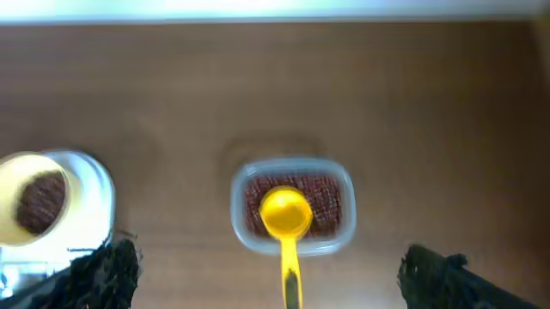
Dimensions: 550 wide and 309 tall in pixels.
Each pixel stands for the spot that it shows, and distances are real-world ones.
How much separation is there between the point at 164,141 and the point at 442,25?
0.539 m

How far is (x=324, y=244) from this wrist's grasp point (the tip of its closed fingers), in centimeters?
28.1

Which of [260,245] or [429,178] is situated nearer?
[260,245]

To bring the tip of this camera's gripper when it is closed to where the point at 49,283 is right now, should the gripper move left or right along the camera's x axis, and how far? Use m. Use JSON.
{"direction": "left", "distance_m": 0.050}

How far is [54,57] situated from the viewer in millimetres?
500

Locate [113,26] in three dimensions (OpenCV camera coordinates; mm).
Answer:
(-297, -238, 514)

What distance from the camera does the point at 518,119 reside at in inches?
18.32

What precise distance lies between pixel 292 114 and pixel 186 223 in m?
0.244

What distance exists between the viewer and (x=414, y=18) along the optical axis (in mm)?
513

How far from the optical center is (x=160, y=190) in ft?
1.452

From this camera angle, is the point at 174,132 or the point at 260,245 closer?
the point at 260,245

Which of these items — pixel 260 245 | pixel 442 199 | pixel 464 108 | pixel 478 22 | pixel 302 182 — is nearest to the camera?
pixel 260 245

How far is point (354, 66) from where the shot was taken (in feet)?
1.610

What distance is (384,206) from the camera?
433mm

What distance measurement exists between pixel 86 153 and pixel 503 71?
72.9 cm

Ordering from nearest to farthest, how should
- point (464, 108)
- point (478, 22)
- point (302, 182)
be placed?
point (302, 182)
point (464, 108)
point (478, 22)

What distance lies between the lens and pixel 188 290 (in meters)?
0.408

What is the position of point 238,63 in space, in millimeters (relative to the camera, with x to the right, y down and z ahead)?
(-60, -160, 493)

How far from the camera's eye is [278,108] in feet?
1.550

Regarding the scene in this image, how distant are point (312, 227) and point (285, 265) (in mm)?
72

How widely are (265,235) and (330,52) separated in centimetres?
33.4

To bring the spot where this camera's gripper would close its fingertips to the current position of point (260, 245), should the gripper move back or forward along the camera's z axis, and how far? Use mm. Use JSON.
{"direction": "forward", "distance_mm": 263}

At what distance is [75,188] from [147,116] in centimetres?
15.7

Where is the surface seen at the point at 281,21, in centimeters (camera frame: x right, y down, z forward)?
(1.6, -24.4, 51.3)

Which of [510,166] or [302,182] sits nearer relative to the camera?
[302,182]

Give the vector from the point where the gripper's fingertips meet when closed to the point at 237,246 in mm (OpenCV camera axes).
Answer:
(-53, 105, 327)

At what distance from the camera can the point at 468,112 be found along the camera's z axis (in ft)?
1.538
